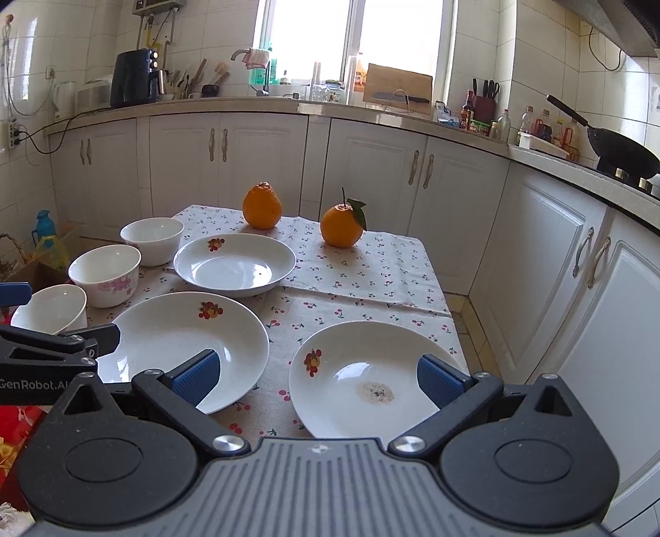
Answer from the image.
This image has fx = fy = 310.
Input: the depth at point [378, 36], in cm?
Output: 129.6
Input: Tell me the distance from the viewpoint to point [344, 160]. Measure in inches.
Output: 45.3
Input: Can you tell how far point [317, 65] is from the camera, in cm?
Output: 129.1
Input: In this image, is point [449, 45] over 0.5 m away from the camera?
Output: yes
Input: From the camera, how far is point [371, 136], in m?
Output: 1.085
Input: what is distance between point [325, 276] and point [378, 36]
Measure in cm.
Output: 162.9
